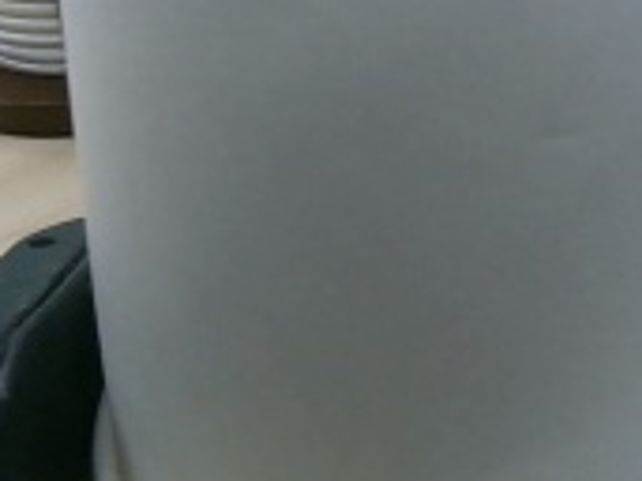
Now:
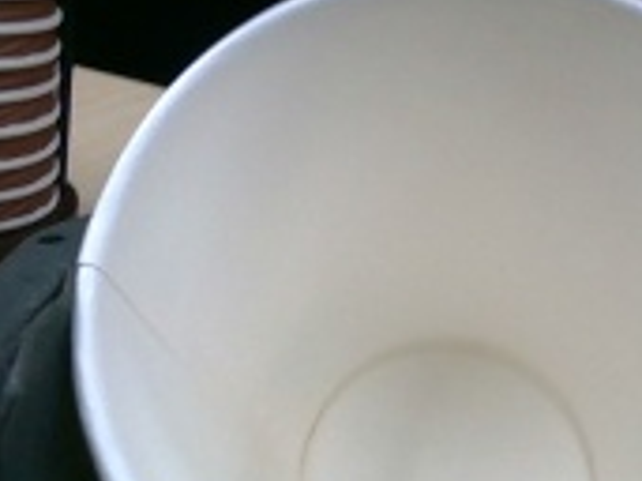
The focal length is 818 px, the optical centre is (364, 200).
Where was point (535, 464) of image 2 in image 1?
out of view
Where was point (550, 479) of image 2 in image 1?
out of view
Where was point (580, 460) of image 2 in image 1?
out of view
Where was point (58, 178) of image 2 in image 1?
out of view
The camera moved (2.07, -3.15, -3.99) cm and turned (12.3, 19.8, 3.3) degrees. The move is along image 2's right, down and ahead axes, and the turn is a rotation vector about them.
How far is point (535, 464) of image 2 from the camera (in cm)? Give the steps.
In image 1: out of view, so can't triangulate
Depth by eye ≈ 12.6 cm
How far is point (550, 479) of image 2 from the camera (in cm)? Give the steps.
In image 1: out of view, so can't triangulate
Depth by eye ≈ 12.4 cm
